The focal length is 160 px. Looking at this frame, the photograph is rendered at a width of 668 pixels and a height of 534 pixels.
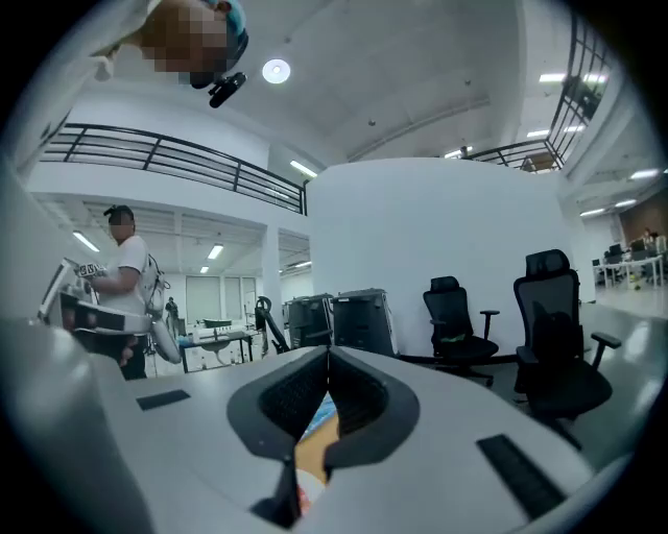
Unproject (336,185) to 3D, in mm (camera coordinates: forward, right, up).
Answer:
(2781, 117, 1615)

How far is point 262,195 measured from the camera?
8.877 feet

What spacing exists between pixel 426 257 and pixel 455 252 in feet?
1.172

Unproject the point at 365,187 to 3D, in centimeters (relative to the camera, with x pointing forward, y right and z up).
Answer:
(237.6, 57.9, 135.8)

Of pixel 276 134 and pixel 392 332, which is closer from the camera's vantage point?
pixel 392 332

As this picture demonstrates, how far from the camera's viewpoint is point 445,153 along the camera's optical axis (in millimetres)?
3590

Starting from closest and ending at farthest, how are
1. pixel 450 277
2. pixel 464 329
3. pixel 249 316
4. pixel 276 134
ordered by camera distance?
pixel 464 329 < pixel 450 277 < pixel 276 134 < pixel 249 316

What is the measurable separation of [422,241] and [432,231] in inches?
7.37

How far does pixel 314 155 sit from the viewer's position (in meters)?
3.928

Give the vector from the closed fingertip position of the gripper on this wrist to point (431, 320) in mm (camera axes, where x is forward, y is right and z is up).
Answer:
(1172, 943, -418)

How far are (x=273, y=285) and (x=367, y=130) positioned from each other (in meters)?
5.186

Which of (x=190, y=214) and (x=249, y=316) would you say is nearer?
(x=190, y=214)

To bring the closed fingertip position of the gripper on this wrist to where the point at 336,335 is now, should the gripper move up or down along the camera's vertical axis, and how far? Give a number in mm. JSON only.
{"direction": "down", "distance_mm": 689}

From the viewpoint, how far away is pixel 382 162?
2192 millimetres

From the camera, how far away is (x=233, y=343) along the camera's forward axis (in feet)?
7.014

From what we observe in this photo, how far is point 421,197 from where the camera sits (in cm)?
183.8

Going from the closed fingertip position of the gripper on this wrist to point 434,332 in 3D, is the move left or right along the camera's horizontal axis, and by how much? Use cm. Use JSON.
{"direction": "right", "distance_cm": 106.1}

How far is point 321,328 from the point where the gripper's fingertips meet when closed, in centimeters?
205.3

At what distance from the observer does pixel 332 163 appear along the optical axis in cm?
449.9

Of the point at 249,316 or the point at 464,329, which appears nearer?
the point at 464,329

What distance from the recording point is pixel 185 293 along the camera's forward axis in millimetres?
4401

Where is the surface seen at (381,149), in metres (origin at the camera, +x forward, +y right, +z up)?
(4.384, 1.704, 4.027)

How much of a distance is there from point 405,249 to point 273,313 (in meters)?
2.177

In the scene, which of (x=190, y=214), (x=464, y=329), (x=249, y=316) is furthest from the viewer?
(x=249, y=316)

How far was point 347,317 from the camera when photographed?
1.631 m

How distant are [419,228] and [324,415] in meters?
2.137

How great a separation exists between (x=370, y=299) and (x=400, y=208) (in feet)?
4.584
